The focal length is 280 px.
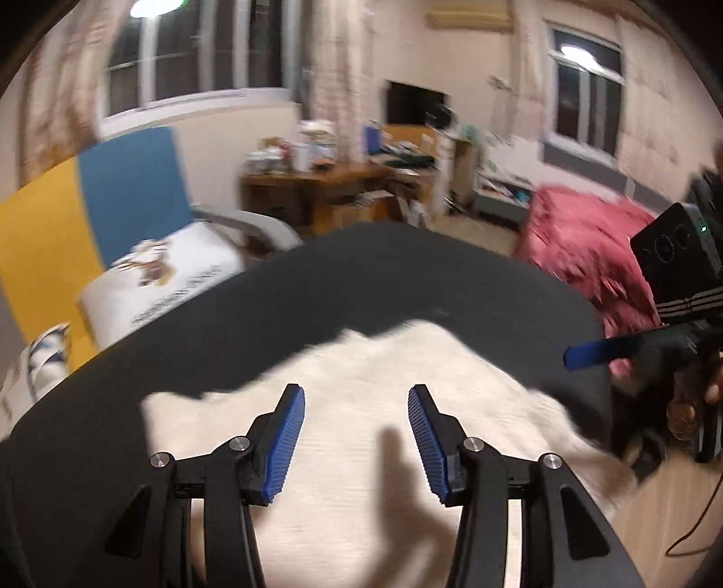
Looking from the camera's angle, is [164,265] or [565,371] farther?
[164,265]

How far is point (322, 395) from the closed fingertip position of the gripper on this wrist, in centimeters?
6.8

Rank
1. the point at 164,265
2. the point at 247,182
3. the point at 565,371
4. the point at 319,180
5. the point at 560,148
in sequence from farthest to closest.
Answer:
the point at 560,148, the point at 247,182, the point at 319,180, the point at 164,265, the point at 565,371

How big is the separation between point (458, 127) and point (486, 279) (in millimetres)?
2334

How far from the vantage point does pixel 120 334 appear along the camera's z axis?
0.498 metres

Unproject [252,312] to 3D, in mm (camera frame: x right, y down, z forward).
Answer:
(-137, -5, 357)

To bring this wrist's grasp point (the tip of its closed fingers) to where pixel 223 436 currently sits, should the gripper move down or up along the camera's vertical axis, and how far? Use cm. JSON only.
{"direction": "down", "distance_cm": 4.5}

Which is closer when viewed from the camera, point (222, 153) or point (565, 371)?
point (565, 371)

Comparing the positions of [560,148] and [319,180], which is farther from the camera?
[560,148]

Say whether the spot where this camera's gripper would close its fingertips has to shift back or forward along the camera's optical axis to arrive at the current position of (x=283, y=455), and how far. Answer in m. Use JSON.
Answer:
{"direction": "back", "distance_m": 0.046}

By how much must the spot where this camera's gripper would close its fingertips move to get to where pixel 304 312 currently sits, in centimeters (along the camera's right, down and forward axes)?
(-6.4, -4.0, 22.5)

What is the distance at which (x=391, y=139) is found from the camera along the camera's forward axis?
5.935 ft

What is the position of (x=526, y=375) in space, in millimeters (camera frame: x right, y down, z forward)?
(189, 65, 260)

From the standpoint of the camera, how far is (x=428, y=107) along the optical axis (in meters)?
1.879

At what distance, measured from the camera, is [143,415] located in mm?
220

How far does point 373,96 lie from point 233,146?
122.6 cm

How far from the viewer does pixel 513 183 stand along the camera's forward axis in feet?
6.667

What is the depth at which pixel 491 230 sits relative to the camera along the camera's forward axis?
2.079 meters

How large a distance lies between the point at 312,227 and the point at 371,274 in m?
0.822

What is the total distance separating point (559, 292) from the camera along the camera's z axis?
39.1cm

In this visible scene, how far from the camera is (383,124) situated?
1818 millimetres

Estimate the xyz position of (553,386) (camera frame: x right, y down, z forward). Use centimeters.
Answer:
(22.0, 7.7, 24.5)

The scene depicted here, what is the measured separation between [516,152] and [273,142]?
2181 mm

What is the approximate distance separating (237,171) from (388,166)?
2.564ft

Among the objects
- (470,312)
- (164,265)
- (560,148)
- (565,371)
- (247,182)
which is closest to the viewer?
(565,371)

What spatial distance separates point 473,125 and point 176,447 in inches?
122.82

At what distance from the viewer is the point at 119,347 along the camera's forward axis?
29.9 cm
